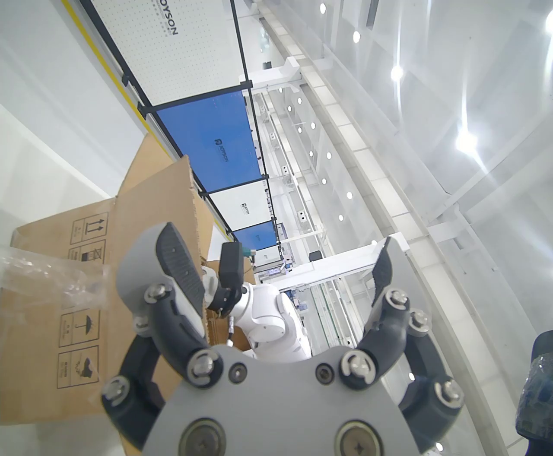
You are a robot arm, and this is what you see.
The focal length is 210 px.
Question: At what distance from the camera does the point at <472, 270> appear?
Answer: Approximately 397 cm.

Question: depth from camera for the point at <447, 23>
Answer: I'd estimate 305 cm.

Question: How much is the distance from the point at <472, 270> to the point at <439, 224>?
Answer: Around 111 cm, point to point.

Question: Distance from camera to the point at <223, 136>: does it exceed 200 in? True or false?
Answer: False.

